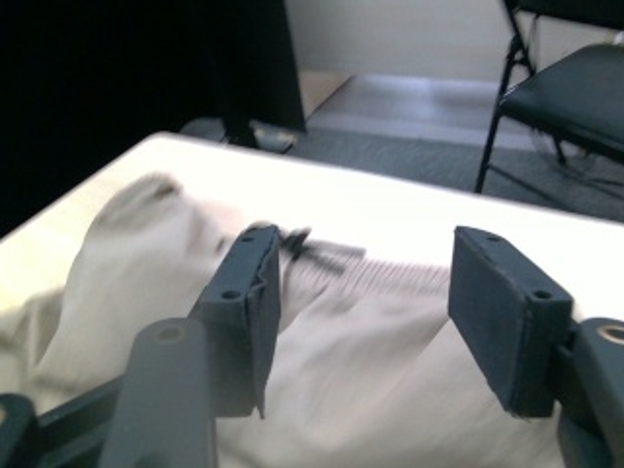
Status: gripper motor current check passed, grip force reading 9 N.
What distance is the surface at (599, 229) from the camera at? Answer in a sentence.
=> Relative to the camera, the surface at (599, 229) sits at a depth of 35.9 cm.
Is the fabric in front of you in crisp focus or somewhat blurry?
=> Somewhat blurry
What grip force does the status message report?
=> The status message reports a grip force of 9 N.
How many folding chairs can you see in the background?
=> One chair
How far away does the spot at (355, 361) sit from the point where this was shot? Answer in a sentence.
=> The distance between the lens and the spot at (355, 361) is 27.3 cm.
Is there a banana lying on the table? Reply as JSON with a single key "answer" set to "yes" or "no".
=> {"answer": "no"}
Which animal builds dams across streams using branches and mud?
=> The beaver
